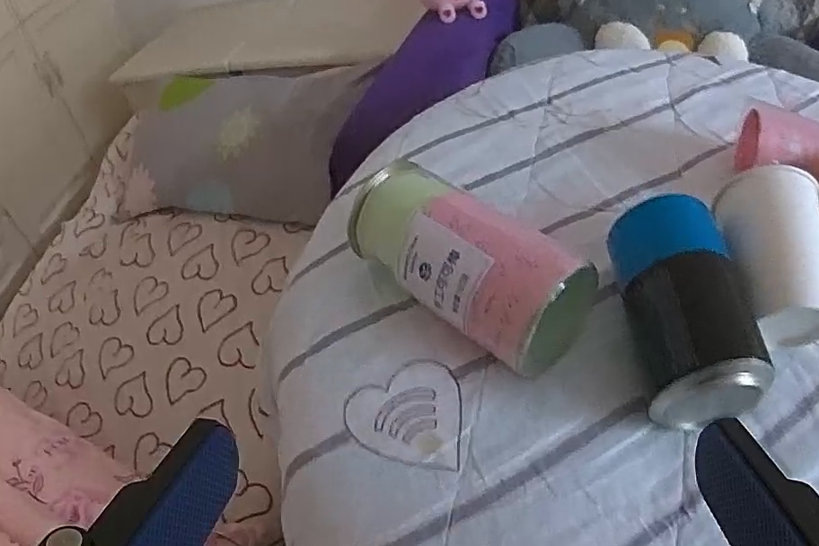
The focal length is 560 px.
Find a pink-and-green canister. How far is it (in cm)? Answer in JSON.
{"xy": [476, 271], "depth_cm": 27.1}
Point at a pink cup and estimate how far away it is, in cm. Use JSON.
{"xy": [786, 141], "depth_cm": 32.3}
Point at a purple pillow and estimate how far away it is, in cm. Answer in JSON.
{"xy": [422, 69], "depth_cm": 80.4}
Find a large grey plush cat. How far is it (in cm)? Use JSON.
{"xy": [664, 6], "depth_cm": 84.7}
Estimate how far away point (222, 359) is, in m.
0.856
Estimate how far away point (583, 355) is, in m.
0.298
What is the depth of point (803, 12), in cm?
85.4
